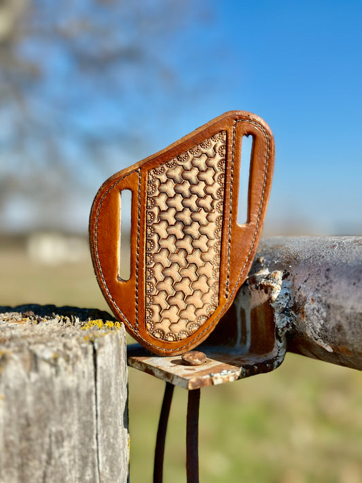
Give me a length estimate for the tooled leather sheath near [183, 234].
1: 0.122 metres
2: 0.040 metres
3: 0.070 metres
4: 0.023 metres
1

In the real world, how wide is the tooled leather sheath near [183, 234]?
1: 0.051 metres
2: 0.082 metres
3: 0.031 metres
2

